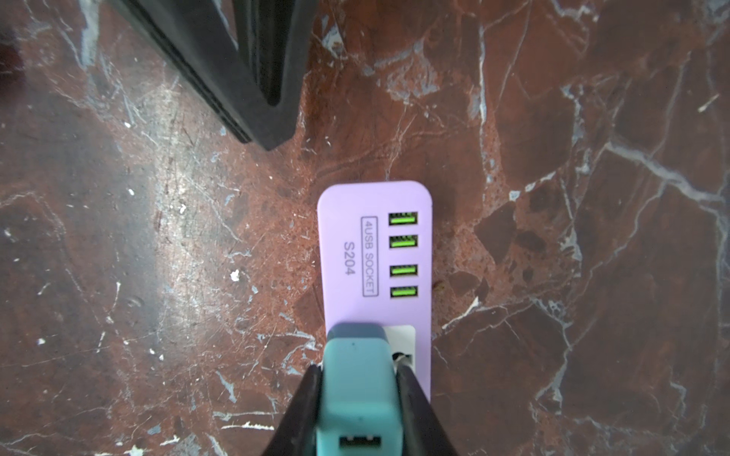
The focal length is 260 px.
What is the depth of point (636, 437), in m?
0.176
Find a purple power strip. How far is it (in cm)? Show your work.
Location: (356, 208)
Opposite edges: (323, 289), (431, 289)
Apparent size = 431 − 323 = 108 px
Actual size ≈ 4.8 cm
Distance from the camera = focal length × actual size / apparent size = 260 × 4.8 / 108 = 11.6 cm
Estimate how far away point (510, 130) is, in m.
0.135
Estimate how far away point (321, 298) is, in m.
0.146
